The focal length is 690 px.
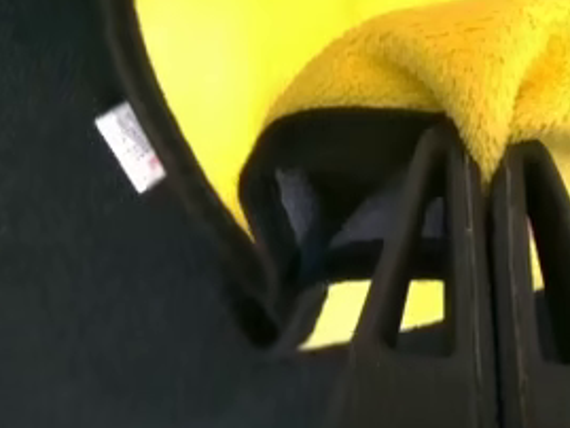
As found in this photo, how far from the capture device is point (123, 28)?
20.7cm

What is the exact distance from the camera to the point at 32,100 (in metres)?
0.211

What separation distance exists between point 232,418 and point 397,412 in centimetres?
15.7

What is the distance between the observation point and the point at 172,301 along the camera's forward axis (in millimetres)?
224

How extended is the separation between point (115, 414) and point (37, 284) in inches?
1.85

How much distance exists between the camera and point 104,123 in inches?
8.43

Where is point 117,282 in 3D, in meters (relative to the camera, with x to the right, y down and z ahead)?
(-0.050, 0.021, 0.221)

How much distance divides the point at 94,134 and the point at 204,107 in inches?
1.30

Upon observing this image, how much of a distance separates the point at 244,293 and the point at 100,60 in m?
0.083

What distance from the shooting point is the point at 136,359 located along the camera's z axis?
0.225 meters

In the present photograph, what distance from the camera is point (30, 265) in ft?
0.713

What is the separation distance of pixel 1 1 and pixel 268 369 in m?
0.135

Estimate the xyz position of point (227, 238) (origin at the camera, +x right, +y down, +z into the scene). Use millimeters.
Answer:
(-17, 8, 222)

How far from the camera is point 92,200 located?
21.7 cm

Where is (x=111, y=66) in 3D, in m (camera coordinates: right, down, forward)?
(-0.050, -0.044, 0.213)

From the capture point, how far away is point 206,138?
0.213 meters

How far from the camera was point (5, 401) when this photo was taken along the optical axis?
0.728 feet

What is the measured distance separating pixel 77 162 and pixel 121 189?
0.58 inches
